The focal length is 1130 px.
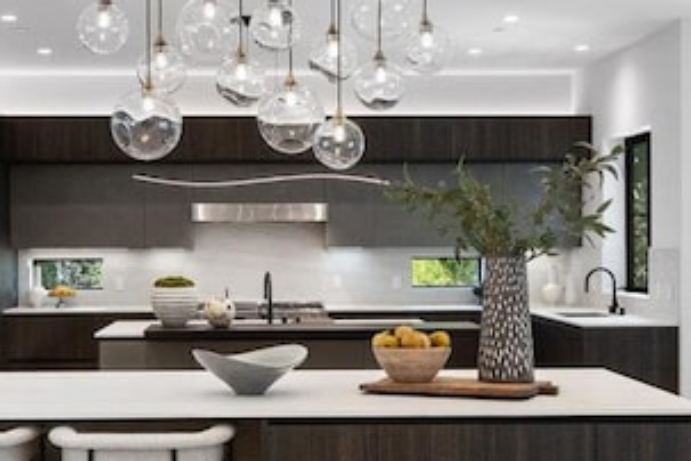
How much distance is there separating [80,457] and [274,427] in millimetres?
607

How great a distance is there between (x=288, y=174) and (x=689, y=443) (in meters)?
5.96

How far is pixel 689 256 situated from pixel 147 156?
4.52 metres

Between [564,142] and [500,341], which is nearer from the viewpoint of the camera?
[500,341]

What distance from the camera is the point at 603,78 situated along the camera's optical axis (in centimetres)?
908

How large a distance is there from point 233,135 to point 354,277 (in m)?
1.62

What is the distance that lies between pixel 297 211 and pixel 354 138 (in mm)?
4511

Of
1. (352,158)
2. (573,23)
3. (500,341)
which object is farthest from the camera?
(573,23)

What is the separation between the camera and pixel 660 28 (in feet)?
25.9

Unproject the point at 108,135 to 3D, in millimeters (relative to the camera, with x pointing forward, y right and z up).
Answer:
(8963, -1902, 758)

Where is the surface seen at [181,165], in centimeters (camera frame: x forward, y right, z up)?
(918, -135, 53)

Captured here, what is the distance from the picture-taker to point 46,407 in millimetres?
3527

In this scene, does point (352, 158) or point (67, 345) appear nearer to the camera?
point (352, 158)

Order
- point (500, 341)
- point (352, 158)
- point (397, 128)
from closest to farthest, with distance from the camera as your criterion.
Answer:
1. point (500, 341)
2. point (352, 158)
3. point (397, 128)

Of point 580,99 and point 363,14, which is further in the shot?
point 580,99

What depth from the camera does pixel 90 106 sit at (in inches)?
369

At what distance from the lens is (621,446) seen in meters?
3.59

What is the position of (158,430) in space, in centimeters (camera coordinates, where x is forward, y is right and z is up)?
(377, -63, -68)

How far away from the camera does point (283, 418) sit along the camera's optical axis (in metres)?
3.51

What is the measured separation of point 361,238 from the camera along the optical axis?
9.29 metres

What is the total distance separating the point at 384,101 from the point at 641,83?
428 cm

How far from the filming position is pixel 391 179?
365 inches

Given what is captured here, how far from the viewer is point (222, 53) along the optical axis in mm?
4204
